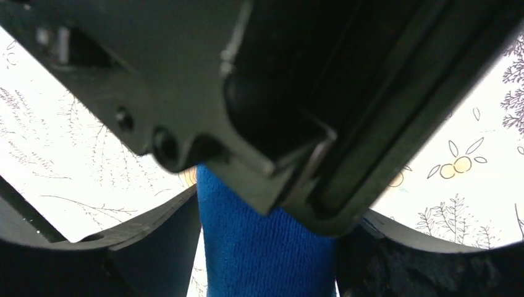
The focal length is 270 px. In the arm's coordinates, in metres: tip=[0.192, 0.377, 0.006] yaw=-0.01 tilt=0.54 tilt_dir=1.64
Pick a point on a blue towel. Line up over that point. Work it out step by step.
Blue towel: pixel (270, 260)
Going straight down, the gripper lands at: (262, 182)
Error right in the picture ≈ 0.006 m
Error up in the picture ≈ 0.000 m
Picture right, in the arm's axes = (cos(yaw), sin(yaw)) = (cos(-0.01), sin(-0.01)) = (1.000, -0.010)
Picture up, in the arm's axes = (-sin(yaw), cos(yaw)) = (0.010, 1.000)
Move = error right × picture right + error up × picture up = 0.006 × (1.000, -0.010) + 0.000 × (0.010, 1.000) = (0.006, 0.000) m
Target = tip + move = (0.192, 0.377) + (0.006, 0.000) = (0.198, 0.377) m
Distance to move = √(0.006² + 0.000²) = 0.006 m
Lined up to begin with (within 0.02 m)? 0.006 < 0.02, so yes
